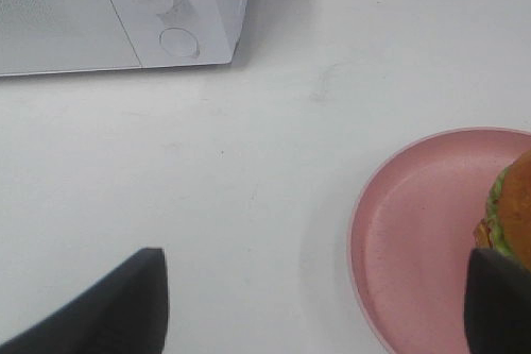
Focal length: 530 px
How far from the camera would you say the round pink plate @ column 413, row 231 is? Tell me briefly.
It's 39.5 cm away.
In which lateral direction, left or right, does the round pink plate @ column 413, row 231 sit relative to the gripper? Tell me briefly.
It's right for the round pink plate @ column 413, row 231.
